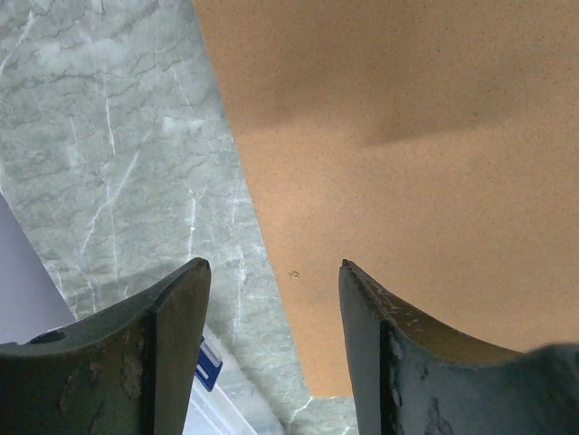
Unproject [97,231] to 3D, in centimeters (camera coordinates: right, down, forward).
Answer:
(-12.4, 0.9, 25.1)

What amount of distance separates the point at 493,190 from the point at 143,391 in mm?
179

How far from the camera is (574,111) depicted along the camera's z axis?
0.17 m

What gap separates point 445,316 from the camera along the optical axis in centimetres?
23.6

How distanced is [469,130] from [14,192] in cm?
26.9

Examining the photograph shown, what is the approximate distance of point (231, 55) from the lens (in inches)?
7.03

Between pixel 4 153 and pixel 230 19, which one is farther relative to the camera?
pixel 4 153

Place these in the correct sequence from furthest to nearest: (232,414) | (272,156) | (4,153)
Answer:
1. (232,414)
2. (4,153)
3. (272,156)

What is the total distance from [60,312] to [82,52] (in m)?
0.20

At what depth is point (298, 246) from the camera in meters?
0.23

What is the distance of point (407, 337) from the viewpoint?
7.6 cm

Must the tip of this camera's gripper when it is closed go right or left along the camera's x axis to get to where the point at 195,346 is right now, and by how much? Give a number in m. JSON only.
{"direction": "left", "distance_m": 0.024}

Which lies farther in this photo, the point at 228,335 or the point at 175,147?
the point at 228,335

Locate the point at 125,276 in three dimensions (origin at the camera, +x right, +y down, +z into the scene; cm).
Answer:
(-11.3, 4.1, 26.6)

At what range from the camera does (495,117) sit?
17.6 centimetres

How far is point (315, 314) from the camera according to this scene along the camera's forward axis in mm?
249

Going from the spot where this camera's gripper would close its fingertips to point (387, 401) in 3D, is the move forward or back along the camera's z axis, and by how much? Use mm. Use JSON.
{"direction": "back", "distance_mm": 72}

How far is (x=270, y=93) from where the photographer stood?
186 millimetres

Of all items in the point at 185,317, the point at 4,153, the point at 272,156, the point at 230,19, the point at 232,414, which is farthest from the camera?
the point at 232,414

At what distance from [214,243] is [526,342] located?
200mm

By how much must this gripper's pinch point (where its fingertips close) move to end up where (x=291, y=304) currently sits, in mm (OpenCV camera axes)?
(8, 36, 98)

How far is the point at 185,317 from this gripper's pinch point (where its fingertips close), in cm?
4.4

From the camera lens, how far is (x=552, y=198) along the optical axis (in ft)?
0.62

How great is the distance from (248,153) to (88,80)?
0.09 m

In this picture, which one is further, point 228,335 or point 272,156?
point 228,335

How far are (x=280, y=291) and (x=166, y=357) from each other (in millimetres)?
149

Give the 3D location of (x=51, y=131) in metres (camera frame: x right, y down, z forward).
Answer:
(-0.136, -0.049, 0.221)
